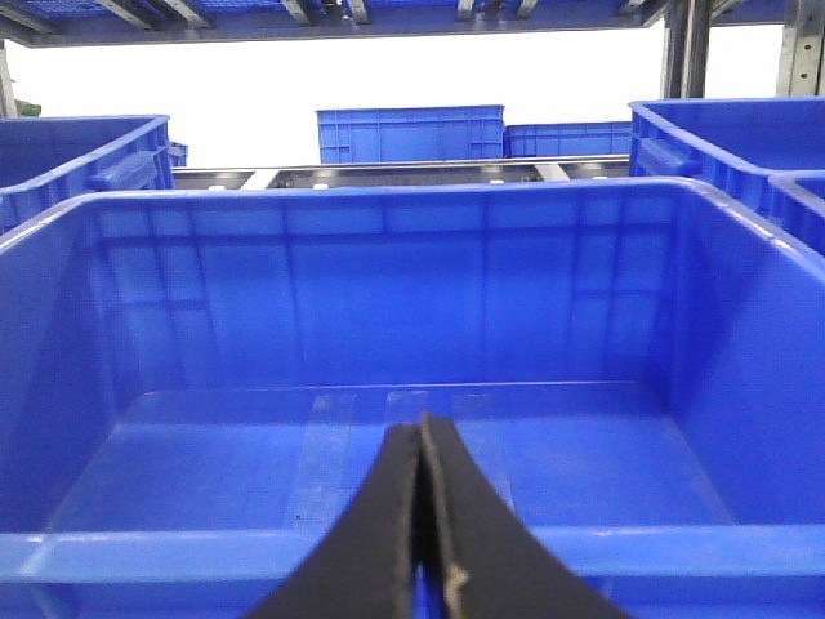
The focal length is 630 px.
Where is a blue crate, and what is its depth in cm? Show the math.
Position in the image: (414, 134)
Endpoints: (320, 137), (503, 132)
Apparent size = √((503 - 320)² + (137 - 132)²) = 183 px
Physical size ≈ 37.8 cm
Depth = focal length × physical size / apparent size = 630 × 37.8 / 183 = 130.1 cm
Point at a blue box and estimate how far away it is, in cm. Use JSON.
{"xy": [215, 351], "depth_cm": 46.9}
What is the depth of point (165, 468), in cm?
41.0
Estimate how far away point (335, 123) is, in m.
1.301
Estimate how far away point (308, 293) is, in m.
0.449
